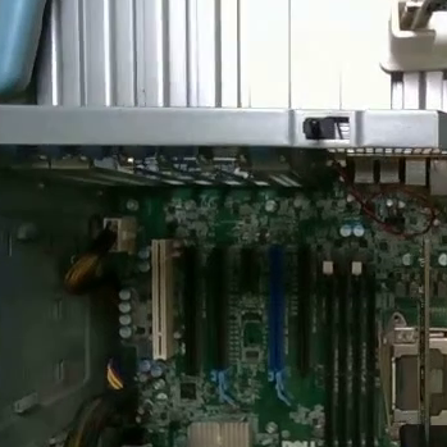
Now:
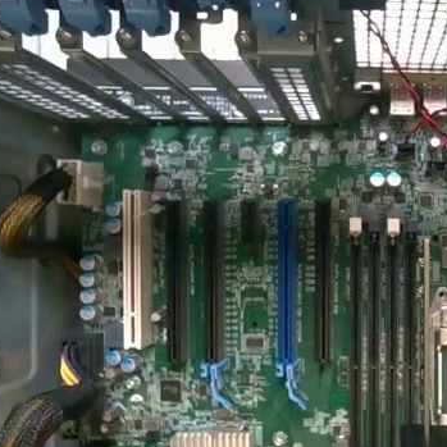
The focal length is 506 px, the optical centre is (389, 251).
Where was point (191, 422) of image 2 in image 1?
[203, 414]
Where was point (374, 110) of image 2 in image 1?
[342, 179]
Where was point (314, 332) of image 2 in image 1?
[297, 346]
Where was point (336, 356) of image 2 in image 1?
[314, 365]
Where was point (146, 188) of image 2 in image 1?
[168, 237]
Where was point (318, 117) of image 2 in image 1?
[299, 185]
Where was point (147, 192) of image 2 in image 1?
[170, 240]
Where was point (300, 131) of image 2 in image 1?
[286, 192]
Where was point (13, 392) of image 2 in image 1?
[75, 394]
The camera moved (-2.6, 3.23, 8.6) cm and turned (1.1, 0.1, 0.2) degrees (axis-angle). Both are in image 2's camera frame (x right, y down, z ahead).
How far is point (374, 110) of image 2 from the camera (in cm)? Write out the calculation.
Match in image 1: (342, 179)
Lens distortion: small
With the camera's turn undone = (342, 179) rotated by (-1.1, -0.1, -0.2) degrees = (341, 189)
Disparity in y = 189 − 110 = 79 px
Pixels from centre = 189 − 251 = -62 px
Depth = (focal length × move down − pixels from centre × move ahead) ÷ disparity = (506 × 3.23 − (-62) × 8.6) ÷ 79 = (1634.38 − (-533.2)) ÷ 79 = 2167.58 ÷ 79 = 27.4 cm
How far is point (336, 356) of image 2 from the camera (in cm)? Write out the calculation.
Match in image 1: (314, 365)
Lens distortion: small
With the camera's turn undone = (314, 365) rotated by (-1.1, -0.1, -0.2) degrees = (313, 376)
Disparity in x = 313 − 336 = -23 px
Pixels from centre = 313 − 389 = -76 px
Depth = (focal length × move right − pixels from centre × move ahead) ÷ disparity = (506 × (-2.6) − (-76) × 8.6) ÷ (-23) = (-1315.6 − (-653.6)) ÷ (-23) = -662 ÷ (-23) = 28.8 cm
